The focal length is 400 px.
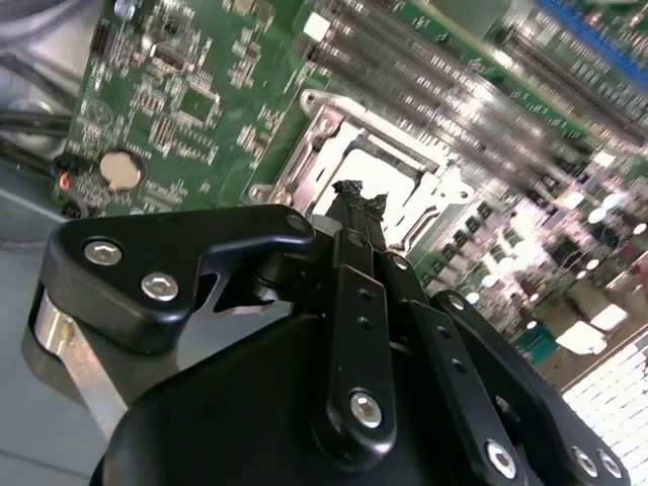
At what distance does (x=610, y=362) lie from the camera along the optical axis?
0.220 m

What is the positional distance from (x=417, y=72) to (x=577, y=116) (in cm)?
8.3

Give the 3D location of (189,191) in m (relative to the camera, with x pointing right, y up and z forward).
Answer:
(-0.071, 0.026, 0.214)

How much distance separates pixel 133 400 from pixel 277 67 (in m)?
0.159

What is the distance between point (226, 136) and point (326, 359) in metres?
0.155

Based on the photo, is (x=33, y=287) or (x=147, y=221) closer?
(x=147, y=221)

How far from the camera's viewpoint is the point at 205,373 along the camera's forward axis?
6.4cm

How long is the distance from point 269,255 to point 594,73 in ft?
0.579

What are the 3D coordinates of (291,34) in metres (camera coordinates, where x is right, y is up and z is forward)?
(-0.014, 0.091, 0.176)

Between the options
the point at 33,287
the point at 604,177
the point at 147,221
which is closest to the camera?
the point at 147,221

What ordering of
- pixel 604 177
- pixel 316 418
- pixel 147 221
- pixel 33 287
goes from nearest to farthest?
pixel 316 418, pixel 147 221, pixel 33 287, pixel 604 177

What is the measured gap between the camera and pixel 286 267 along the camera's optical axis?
0.112m

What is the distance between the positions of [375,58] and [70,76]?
15.1 centimetres

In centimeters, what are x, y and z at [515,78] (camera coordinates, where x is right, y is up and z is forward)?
(7.6, 6.4, 15.7)

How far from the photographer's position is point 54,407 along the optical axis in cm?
14.4

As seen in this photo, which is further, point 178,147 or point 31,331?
point 178,147

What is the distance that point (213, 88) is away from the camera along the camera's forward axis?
7.38 inches

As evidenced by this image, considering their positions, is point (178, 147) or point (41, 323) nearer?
point (41, 323)

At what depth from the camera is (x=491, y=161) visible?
20.3cm

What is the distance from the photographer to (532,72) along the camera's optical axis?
179mm

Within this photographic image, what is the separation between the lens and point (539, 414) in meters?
0.086

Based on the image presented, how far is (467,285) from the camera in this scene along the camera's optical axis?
0.242 metres
